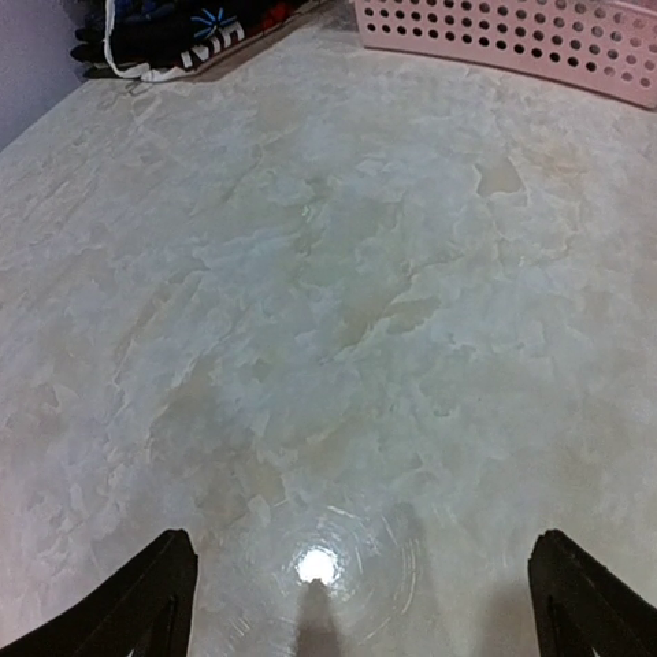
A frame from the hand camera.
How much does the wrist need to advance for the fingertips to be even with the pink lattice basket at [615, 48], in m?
Roughly 0.268 m
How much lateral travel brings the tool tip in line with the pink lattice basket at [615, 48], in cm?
Right 18.7 cm
